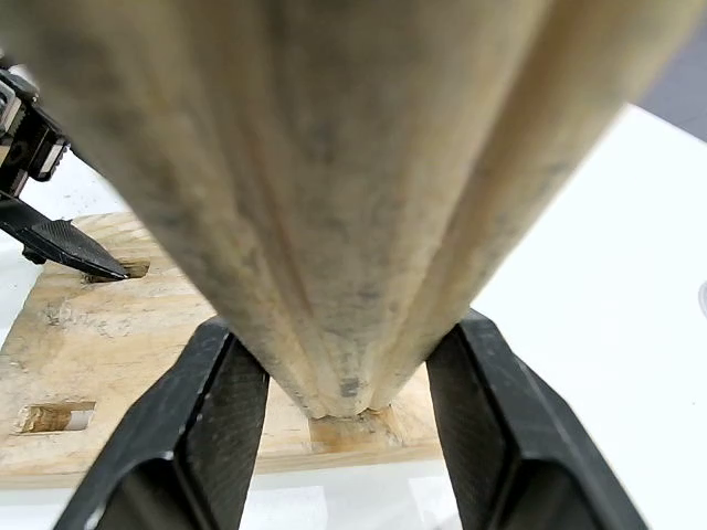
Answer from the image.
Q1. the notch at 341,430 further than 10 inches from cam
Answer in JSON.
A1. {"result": false}

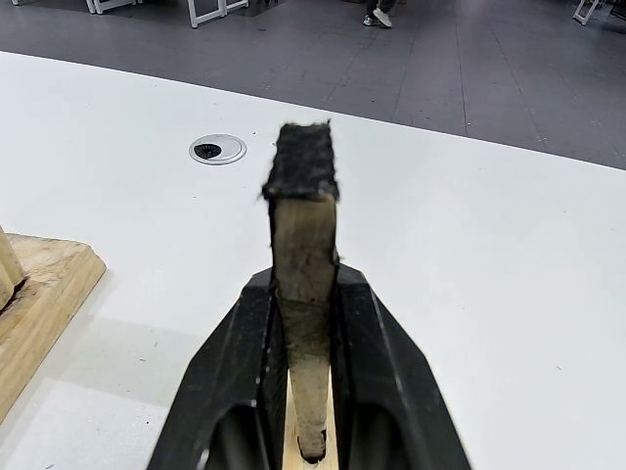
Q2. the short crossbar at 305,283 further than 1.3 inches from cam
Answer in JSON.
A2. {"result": true}

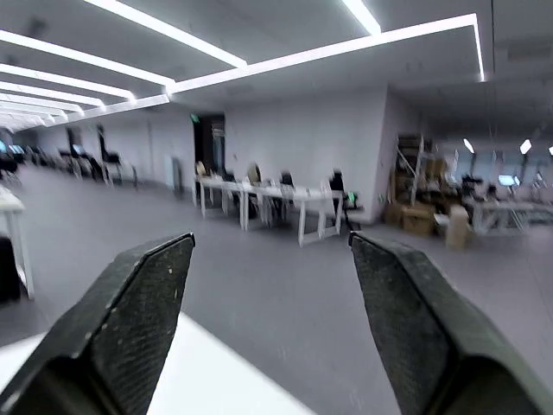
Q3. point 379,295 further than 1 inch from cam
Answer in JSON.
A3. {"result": true}

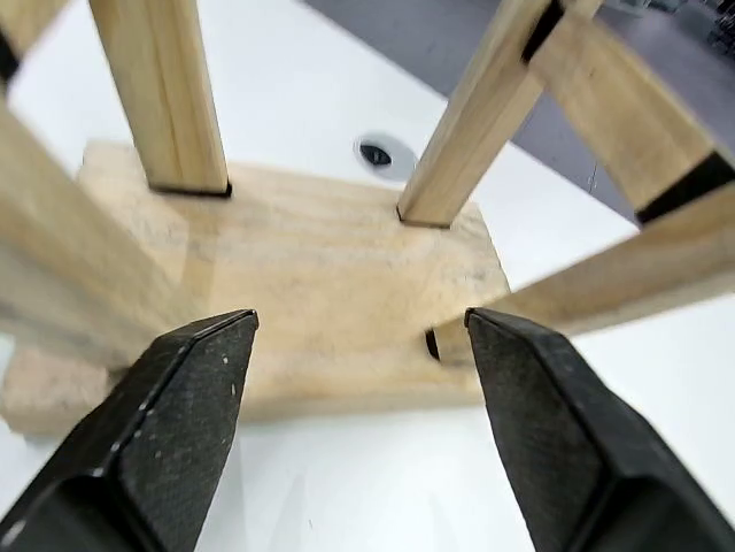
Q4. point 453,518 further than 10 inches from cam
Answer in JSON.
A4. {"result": false}

